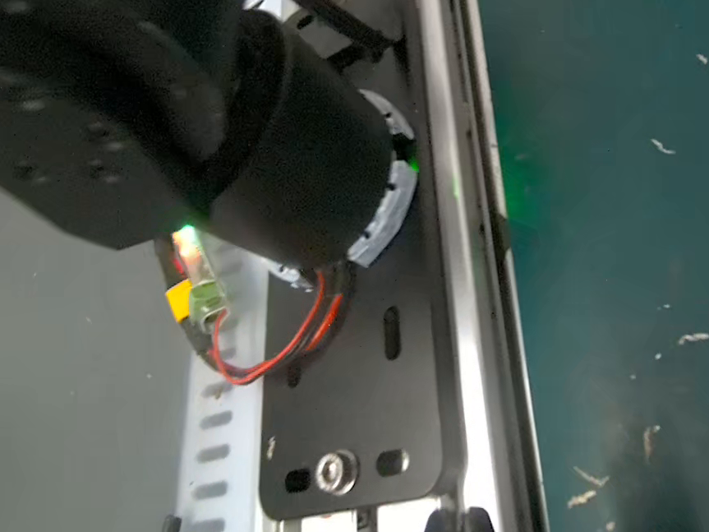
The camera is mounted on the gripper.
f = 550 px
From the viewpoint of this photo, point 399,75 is 20 cm away.
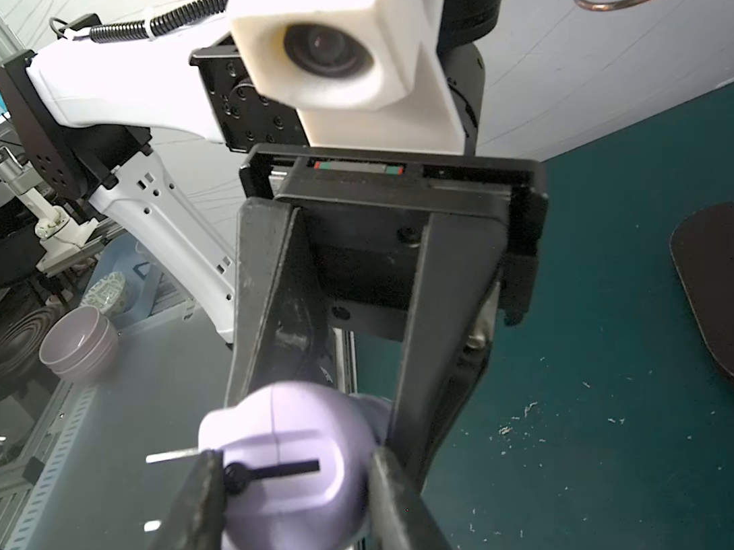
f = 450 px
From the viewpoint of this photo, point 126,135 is 36 cm away.
